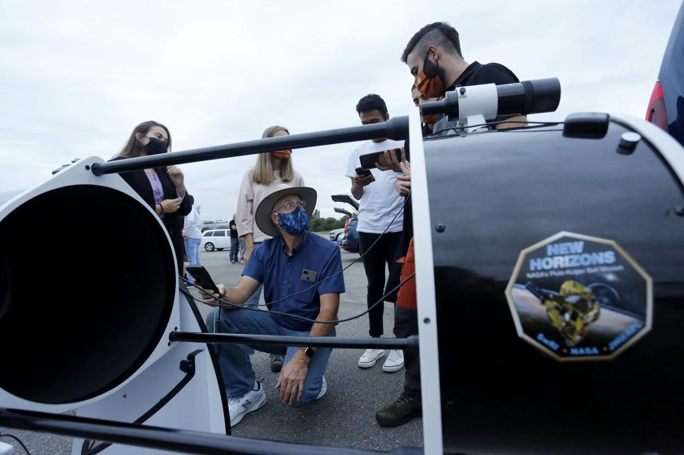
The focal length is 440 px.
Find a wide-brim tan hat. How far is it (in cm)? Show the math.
Location: (274, 198)
Edges: (256, 221), (312, 188)
Apparent size = √((312 − 256)² + (221 − 188)²) = 65 px
Real size ≈ 34.5 cm
Distance = focal length × real size / apparent size = 440 × 34.5 / 65 = 233.5 cm
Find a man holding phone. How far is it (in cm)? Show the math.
Location: (375, 221)
Edges: (371, 94), (386, 371)
Apparent size = √((386 − 371)² + (371 − 94)²) = 277 px
Real size ≈ 162.6 cm
Distance = focal length × real size / apparent size = 440 × 162.6 / 277 = 258.3 cm
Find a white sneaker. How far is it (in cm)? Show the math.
Location: (245, 404)
Edges: (231, 416), (262, 389)
Apparent size = √((262 − 231)² + (416 − 389)²) = 41 px
Real size ≈ 20.4 cm
Distance = focal length × real size / apparent size = 440 × 20.4 / 41 = 218.9 cm
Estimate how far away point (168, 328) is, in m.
1.579
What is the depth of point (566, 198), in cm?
88.7
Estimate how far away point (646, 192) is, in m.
0.874
